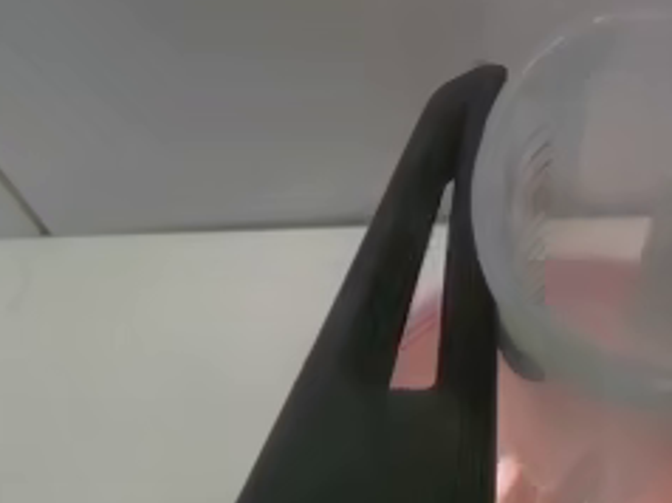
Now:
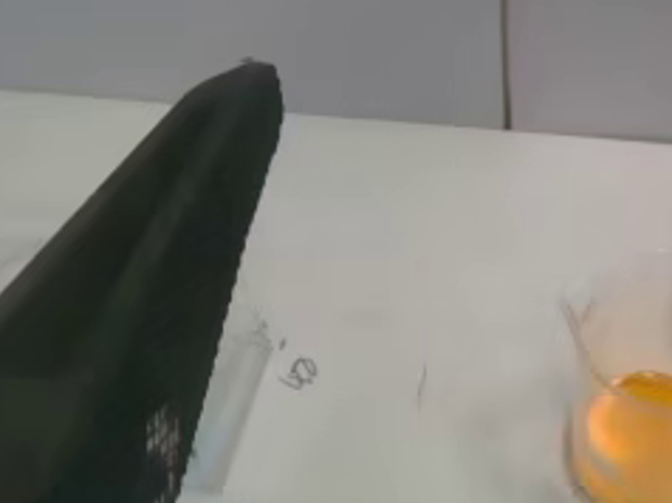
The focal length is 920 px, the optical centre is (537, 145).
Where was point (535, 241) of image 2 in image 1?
[61, 446]
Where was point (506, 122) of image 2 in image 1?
[42, 228]
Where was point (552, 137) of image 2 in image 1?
[114, 241]
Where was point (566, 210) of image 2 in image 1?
[120, 377]
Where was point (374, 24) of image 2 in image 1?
out of view
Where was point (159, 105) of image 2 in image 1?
out of view
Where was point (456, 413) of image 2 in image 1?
out of view
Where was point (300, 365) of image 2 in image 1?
out of view
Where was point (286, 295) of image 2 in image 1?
out of view
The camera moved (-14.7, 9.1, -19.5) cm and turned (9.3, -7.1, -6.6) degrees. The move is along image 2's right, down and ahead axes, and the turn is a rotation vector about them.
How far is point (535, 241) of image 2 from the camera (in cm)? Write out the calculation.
Same point in image 1: (61, 446)
Lens distortion: small
Without the rotation = (61, 446) rotated by (-9.3, 7.1, 6.6) degrees = (134, 546)
Disparity in x = 134 - 535 = -401 px
Pixels from centre = 134 - 537 = -403 px
Depth = (focal length · move right - pixels from centre · move ahead) / disparity = (920 · (-14.7) - (-403) · (-19.5)) / (-401) = (-13524 - 7858.5) / (-401) = -21382.5 / (-401) = 53.3 cm
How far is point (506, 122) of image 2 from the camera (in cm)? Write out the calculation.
Same point in image 1: (42, 228)
Lens distortion: small
Without the rotation = (42, 228) rotated by (-9.3, 7.1, 6.6) degrees = (157, 323)
Disparity in x = 157 - 506 = -349 px
Pixels from centre = 157 - 537 = -380 px
Depth = (focal length · move right - pixels from centre · move ahead) / disparity = (920 · (-14.7) - (-380) · (-19.5)) / (-349) = (-13524 - 7410) / (-349) = -20934 / (-349) = 60.0 cm
